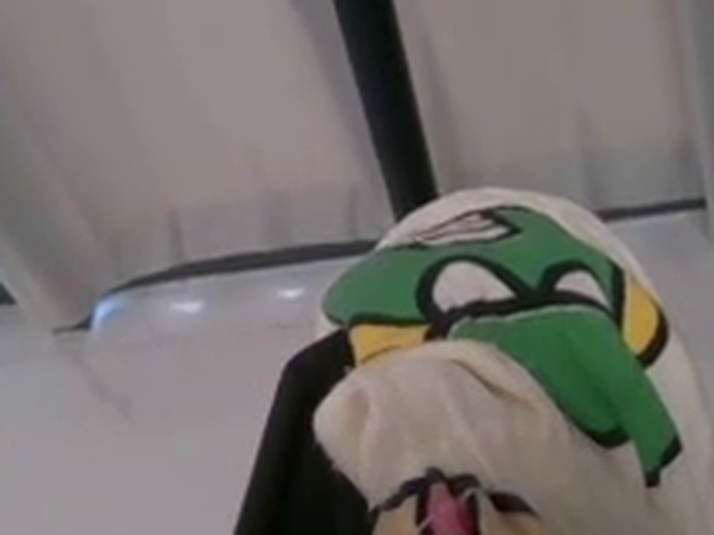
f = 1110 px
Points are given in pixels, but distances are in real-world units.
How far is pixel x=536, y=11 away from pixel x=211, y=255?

0.59 metres

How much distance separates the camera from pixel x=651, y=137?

1.48 metres

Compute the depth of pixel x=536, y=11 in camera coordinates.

1.36 metres

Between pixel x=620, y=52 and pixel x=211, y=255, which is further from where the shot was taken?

pixel x=211, y=255

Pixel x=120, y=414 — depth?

1.53 metres

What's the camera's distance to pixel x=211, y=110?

1.46 metres

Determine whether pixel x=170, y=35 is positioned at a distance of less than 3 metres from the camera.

yes

